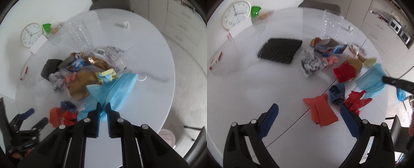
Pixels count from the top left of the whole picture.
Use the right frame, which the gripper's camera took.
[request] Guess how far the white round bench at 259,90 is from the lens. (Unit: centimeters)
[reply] It's roughly 17.6 centimeters from the lens.
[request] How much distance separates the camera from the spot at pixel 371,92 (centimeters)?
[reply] That's 15.4 centimeters.
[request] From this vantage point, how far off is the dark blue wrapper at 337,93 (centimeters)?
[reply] Around 15.9 centimeters.
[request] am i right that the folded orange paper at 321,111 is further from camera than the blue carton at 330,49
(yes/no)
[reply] no
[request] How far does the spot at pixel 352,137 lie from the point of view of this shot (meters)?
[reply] It's 0.144 meters away.
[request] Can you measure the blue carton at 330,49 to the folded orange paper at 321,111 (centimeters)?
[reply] They're about 16.2 centimeters apart.
